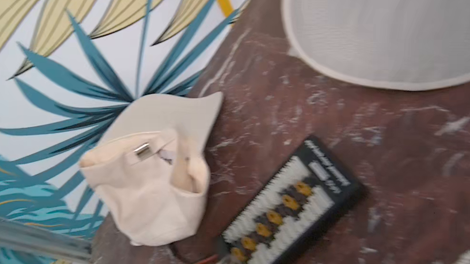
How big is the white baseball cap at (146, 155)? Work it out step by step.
True span ≈ 21.3 cm
Opposite edges: (133, 243), (156, 94)
Span in the image = sqrt((156 - 133)^2 + (243 - 94)^2) = 151 px
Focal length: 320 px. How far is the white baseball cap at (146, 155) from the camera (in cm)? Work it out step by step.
Depth = focal length * true span / span in the image = 320 * 21.3 / 151 = 45.1 cm
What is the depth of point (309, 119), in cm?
31.6
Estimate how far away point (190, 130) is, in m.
0.41
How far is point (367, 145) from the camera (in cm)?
26.1
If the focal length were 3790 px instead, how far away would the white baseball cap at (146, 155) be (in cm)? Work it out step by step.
Depth = focal length * true span / span in the image = 3790 * 21.3 / 151 = 534.6 cm
